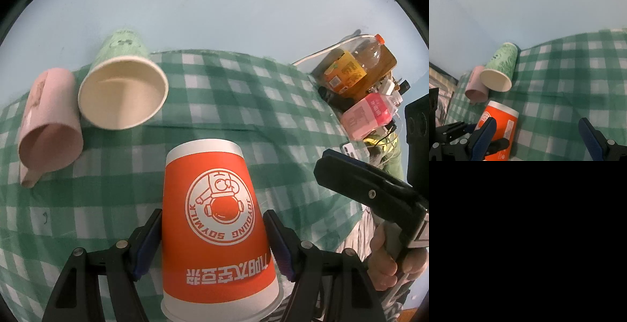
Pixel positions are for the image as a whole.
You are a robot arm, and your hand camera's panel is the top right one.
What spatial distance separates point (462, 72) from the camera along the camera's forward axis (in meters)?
0.56

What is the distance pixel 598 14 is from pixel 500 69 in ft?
0.89

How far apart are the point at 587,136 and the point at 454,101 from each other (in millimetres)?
568

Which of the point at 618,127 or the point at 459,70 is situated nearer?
the point at 618,127

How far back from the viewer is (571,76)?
0.703ft

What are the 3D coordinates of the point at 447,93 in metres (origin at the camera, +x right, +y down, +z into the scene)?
(-0.551, 0.074, 0.608)

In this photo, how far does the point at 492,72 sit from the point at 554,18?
0.703 ft

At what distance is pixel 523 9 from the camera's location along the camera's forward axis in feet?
0.77

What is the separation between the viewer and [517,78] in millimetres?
297

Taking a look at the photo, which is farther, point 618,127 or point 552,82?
point 552,82

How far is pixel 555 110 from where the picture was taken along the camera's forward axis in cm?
19.4

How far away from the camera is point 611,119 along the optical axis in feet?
0.43

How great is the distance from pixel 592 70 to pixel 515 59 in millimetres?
206

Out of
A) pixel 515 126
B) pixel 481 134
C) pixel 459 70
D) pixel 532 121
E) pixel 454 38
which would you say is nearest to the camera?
pixel 481 134

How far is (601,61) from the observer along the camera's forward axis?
0.19m

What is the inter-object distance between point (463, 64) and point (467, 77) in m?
0.07

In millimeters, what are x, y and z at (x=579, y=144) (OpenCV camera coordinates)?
(80, 101, 139)

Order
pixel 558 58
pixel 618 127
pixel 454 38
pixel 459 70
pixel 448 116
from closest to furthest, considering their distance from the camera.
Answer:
pixel 618 127 < pixel 558 58 < pixel 454 38 < pixel 448 116 < pixel 459 70

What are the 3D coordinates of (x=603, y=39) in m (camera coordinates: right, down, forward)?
(0.185, -0.107, 0.216)

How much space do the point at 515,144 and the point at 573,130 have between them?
0.389 feet

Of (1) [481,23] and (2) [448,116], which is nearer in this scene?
(1) [481,23]

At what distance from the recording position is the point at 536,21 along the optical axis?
0.855 feet

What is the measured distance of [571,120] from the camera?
168 mm
